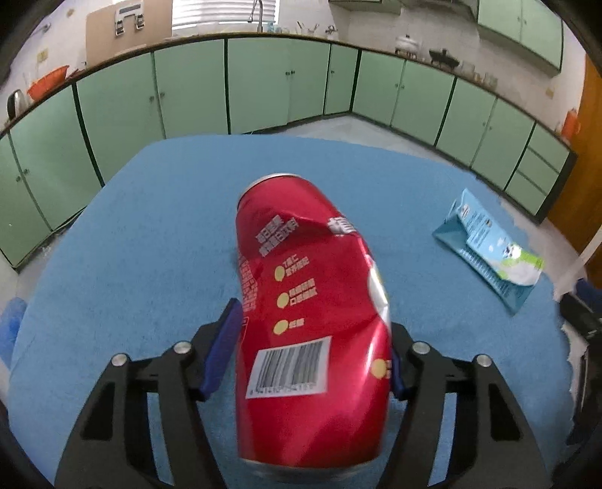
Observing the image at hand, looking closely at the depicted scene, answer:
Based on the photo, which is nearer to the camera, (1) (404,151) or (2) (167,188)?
(2) (167,188)

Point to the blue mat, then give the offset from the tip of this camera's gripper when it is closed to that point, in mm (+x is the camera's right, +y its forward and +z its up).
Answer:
(151, 233), offset (-133, 41, 46)

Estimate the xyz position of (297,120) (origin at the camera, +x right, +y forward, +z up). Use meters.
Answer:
(-0.050, 1.705, 1.039)

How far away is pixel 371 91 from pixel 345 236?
2.33 metres

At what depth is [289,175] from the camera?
0.15 meters

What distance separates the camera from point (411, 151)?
1616mm

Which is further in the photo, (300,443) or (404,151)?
(404,151)

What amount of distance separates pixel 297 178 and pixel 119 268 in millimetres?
159

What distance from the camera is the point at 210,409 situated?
0.305ft

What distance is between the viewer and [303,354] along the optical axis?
8.3 centimetres

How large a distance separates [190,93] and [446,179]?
1.33m

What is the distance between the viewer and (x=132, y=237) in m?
0.17

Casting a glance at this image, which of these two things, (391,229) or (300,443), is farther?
(391,229)

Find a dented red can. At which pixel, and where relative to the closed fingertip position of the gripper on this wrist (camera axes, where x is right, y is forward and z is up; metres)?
[309,339], offset (0.003, -0.043, -0.002)

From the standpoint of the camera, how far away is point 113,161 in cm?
87.0

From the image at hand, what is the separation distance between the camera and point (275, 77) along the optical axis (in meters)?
1.27

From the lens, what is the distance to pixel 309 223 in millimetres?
116

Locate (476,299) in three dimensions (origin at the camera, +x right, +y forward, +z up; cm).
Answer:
(14.3, 14.8, -4.4)

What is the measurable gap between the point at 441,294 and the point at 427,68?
209.2 centimetres
